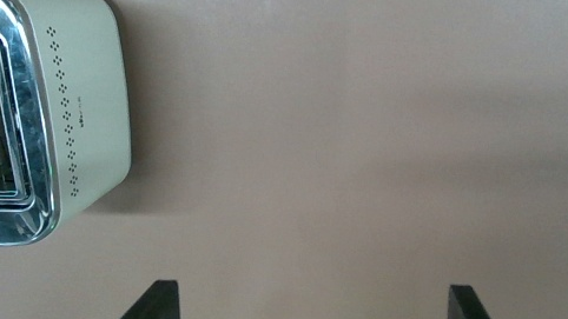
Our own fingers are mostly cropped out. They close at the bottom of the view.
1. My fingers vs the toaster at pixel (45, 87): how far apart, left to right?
Approximately 0.259 m to the left.
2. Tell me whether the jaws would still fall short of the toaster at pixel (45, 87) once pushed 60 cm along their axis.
No
